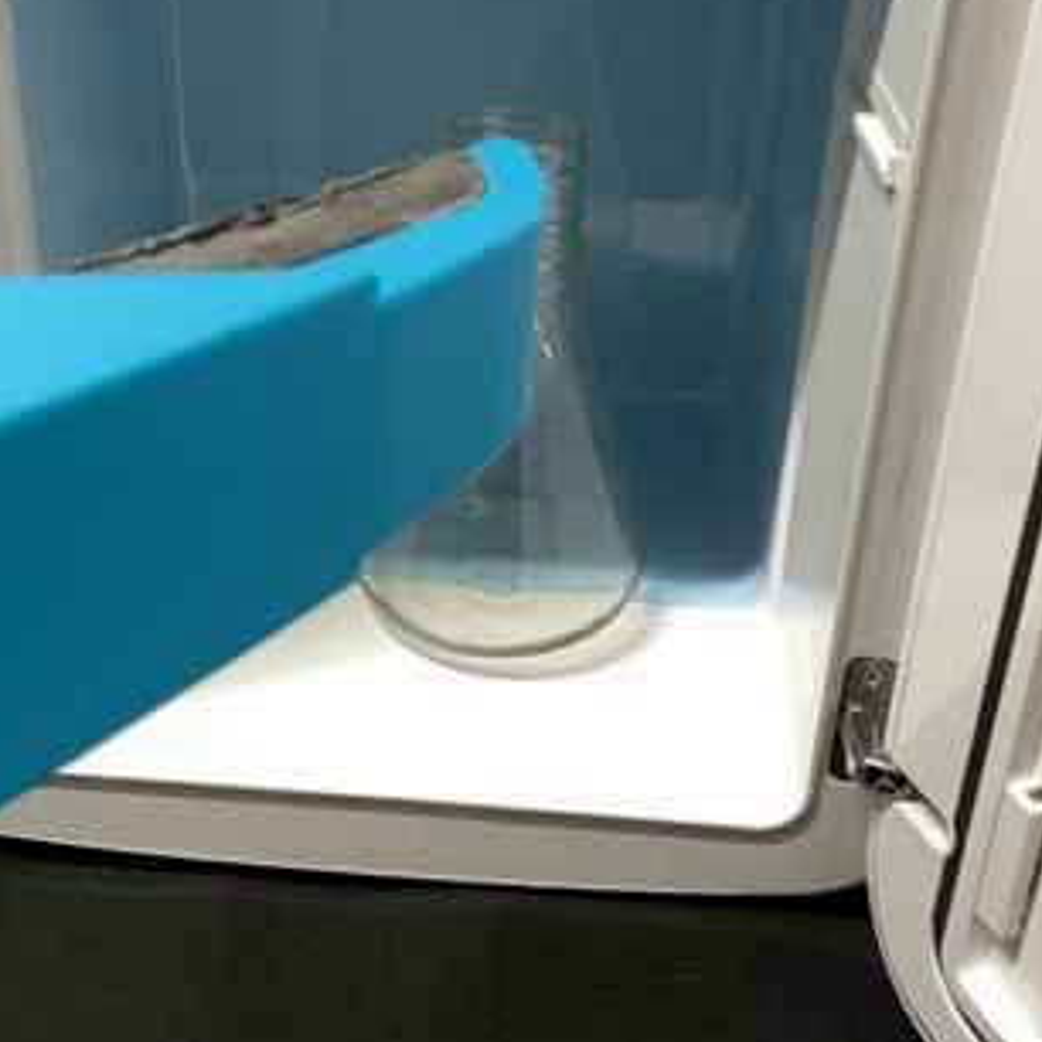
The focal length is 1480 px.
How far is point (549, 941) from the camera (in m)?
0.351
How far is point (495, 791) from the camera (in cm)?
36.2
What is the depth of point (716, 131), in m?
0.481
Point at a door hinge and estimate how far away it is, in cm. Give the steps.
Position in the image: (866, 682)
Endpoints: (866, 658), (866, 788)
Size in pixels = 788 - 658 = 130 px
Actual size ~ 2.7 cm
Depth = focal length * actual size / size in pixels = 1480 * 2.7 / 130 = 30.7 cm
